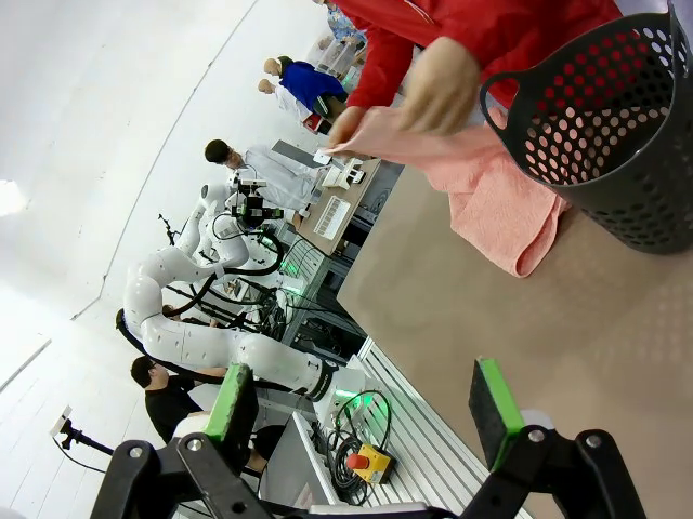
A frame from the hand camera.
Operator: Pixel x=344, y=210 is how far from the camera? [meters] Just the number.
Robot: 2.17
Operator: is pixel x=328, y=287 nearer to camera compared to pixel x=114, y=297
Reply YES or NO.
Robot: YES
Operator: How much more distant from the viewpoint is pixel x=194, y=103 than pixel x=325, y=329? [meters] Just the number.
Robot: 1.08
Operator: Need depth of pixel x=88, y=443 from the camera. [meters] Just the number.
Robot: 0.52
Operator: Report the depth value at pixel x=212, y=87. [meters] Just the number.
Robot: 3.58
